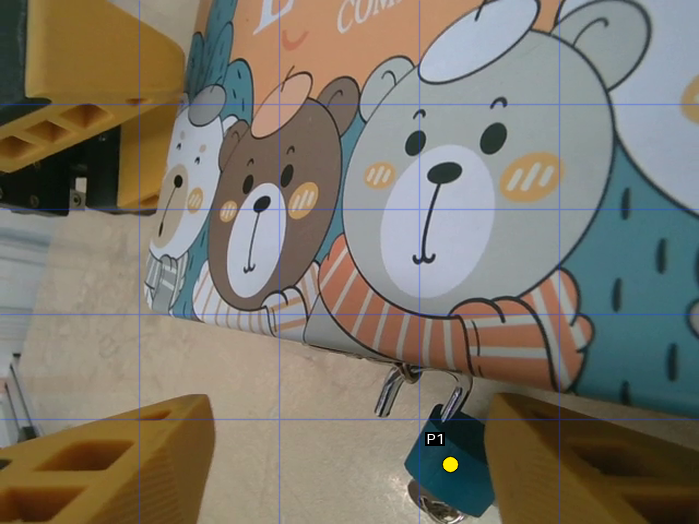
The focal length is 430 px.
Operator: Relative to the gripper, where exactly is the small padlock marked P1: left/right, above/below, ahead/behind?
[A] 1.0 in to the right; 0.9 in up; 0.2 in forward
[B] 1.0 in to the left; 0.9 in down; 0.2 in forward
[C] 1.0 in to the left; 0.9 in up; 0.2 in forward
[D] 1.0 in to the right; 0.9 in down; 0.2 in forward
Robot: D
